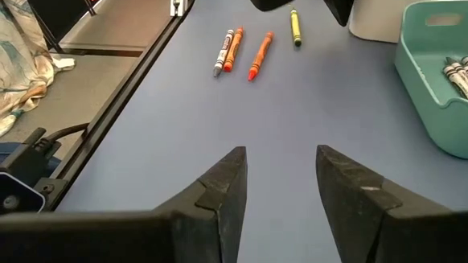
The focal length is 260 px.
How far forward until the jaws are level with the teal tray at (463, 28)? ~0.181 m.
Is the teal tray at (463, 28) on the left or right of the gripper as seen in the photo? Right.
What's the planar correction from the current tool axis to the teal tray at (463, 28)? 0.200 m to the right / 0.048 m up.
